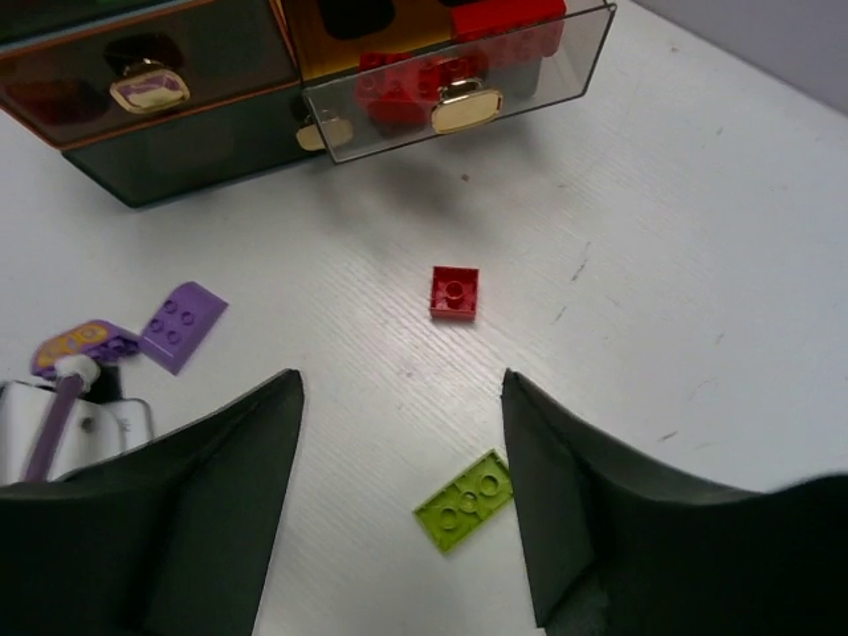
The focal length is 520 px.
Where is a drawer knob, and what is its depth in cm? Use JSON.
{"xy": [149, 89], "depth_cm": 29.1}
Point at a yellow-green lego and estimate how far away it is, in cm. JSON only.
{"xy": [478, 493], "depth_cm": 32.2}
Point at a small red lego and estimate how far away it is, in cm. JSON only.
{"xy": [452, 294], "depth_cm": 36.6}
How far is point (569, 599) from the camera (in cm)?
8.6
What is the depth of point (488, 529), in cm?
33.1
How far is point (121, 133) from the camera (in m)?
0.321
